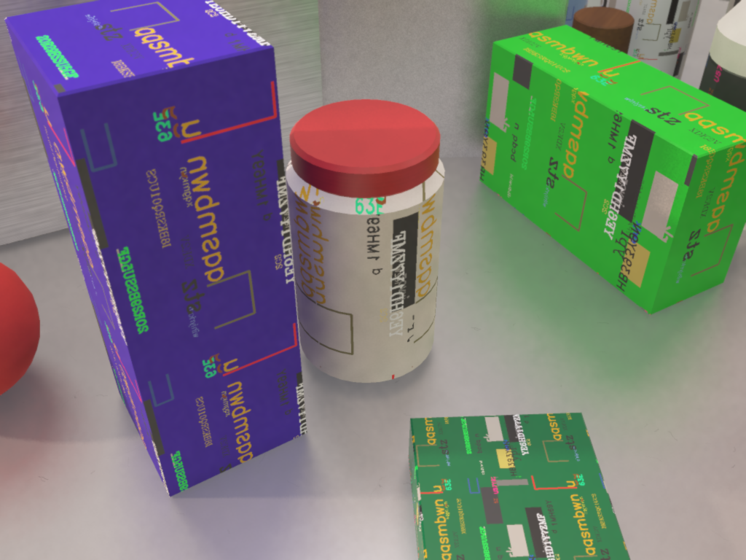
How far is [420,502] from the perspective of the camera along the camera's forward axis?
30.3cm

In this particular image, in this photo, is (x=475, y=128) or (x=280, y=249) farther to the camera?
(x=475, y=128)

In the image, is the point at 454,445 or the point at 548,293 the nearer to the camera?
the point at 454,445

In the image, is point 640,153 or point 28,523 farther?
point 640,153

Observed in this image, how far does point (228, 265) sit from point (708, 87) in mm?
337

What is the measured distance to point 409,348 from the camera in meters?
0.380

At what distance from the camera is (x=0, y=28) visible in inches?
16.23

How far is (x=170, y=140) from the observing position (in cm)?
24.5

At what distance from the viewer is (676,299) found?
437mm

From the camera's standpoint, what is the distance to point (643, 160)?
0.400m

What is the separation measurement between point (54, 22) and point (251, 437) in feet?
0.617

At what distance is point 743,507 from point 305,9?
0.374 metres

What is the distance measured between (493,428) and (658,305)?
0.510 ft

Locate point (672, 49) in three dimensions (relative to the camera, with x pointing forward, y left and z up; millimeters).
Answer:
(584, -229, 176)

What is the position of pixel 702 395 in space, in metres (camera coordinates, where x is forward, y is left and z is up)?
(0.386, -0.166, -0.058)

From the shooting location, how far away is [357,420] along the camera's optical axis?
0.374m

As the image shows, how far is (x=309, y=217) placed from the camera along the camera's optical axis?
0.333 metres
